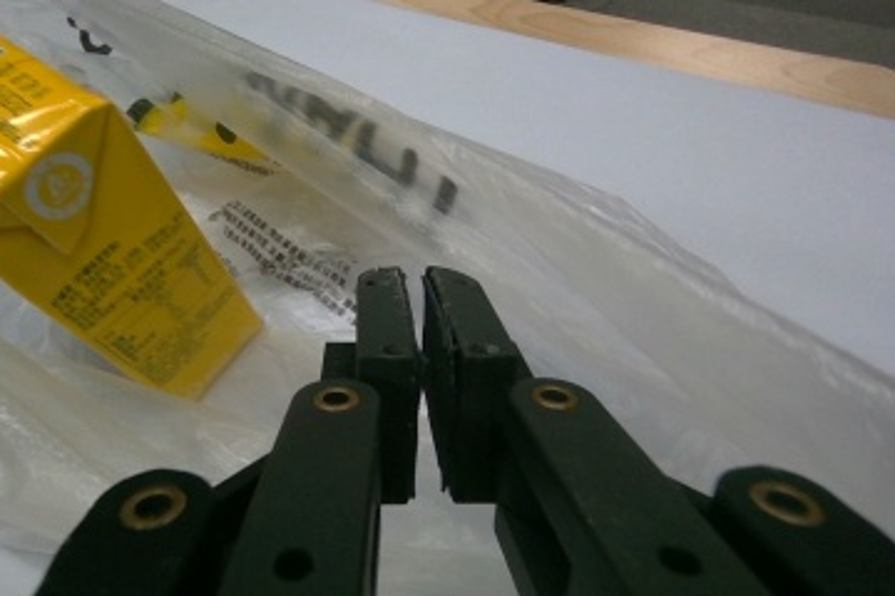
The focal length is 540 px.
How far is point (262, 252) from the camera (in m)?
0.210
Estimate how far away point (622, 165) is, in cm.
22.2
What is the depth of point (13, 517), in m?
0.175
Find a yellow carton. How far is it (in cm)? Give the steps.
Location: (11, 155)
Endpoints: (0, 277), (120, 115)
Size in pixels = √((120 − 0)² + (277 − 115)²) = 202 px
Physical size ≈ 4.1 cm
Depth = focal length × physical size / size in pixels = 540 × 4.1 / 202 = 11.0 cm
